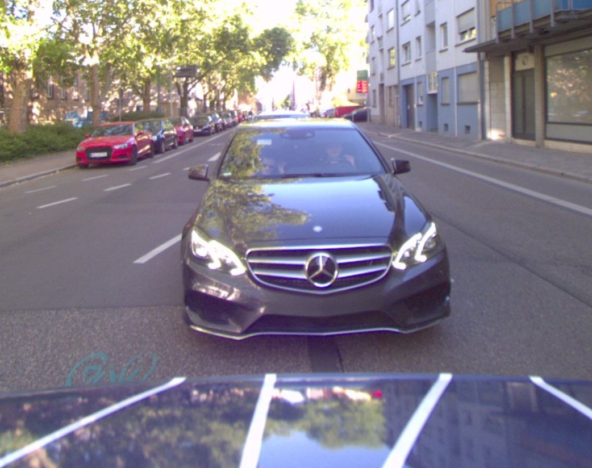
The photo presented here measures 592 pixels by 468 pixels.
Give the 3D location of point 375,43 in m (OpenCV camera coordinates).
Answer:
(7.03, -16.69, 43.43)

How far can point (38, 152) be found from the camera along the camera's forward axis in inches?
711

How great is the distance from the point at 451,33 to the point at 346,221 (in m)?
23.7

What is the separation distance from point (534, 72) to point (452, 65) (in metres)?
7.93

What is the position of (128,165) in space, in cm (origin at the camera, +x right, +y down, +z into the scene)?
(-528, -217, 1598)

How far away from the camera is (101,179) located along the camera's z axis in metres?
13.9

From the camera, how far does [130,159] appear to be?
1577 centimetres

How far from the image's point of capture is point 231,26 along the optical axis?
40.9m

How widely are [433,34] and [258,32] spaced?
26463mm

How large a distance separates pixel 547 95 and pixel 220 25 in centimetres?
2394

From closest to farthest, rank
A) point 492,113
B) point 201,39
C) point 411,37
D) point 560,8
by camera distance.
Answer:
point 560,8 < point 492,113 < point 411,37 < point 201,39

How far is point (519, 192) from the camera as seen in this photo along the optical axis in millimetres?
10554

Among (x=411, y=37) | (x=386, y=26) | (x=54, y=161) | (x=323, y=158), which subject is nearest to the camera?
(x=323, y=158)

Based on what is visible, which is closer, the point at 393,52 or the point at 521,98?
the point at 521,98

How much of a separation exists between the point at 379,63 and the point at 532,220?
37.1 meters

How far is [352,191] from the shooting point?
4627 millimetres

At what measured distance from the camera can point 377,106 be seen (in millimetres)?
44293

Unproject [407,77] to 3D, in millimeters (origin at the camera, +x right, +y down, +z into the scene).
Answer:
(7441, -10498, 33642)

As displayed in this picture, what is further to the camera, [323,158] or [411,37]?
[411,37]

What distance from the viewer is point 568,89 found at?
16.6 metres

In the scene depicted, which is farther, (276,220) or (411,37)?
(411,37)

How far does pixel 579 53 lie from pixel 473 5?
8.08 meters

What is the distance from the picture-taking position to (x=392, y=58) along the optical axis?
123ft
